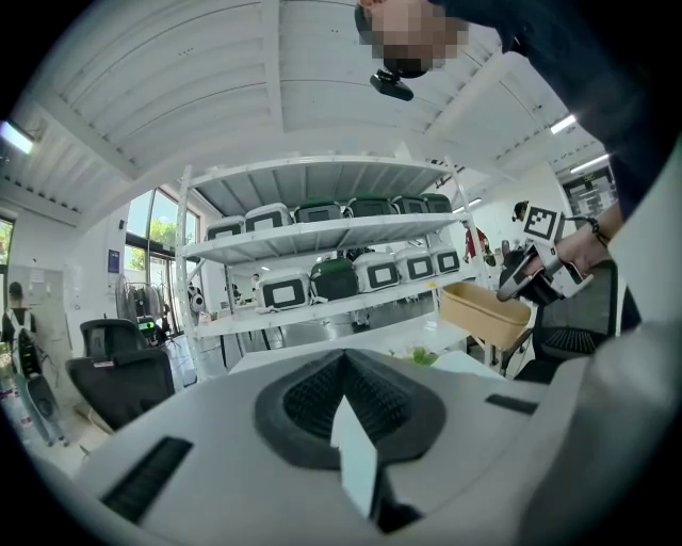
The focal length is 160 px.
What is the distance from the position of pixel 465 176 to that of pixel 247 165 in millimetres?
5139

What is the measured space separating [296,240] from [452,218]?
3.527ft

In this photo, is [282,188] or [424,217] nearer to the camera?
[424,217]

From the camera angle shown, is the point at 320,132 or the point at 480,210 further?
the point at 480,210

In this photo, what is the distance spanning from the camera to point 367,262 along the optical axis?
99.2 centimetres

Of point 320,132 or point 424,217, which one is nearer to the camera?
point 424,217

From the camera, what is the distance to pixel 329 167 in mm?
929

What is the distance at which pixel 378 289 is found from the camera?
100.3cm

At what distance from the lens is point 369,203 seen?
957 mm

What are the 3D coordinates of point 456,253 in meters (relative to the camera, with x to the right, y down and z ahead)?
(0.940, -0.145, 1.159)

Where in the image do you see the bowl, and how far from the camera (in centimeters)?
(485, 310), 18.6 centimeters

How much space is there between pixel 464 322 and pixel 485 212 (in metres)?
5.904

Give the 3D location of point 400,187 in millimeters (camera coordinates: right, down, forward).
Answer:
(526, -765, 1324)

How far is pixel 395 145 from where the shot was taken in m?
1.629

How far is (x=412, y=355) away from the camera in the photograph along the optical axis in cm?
52.8

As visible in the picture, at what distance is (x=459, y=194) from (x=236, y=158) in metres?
2.100

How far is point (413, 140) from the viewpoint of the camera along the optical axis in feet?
5.259

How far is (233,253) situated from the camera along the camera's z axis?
2.933 feet
